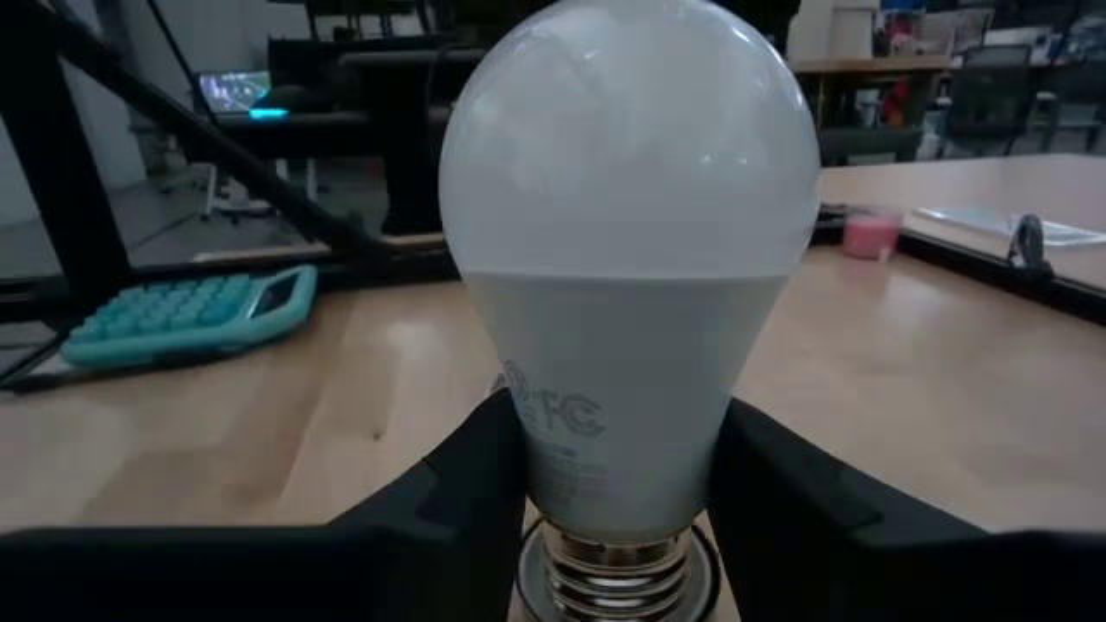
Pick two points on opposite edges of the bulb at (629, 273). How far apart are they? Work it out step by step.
Actual size ≈ 4.3 cm
Edges: (462, 273), (788, 273)
Size in pixels = 788 - 462 = 326 px
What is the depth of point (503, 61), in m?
0.072
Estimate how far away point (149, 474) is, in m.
0.268
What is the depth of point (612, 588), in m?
0.090
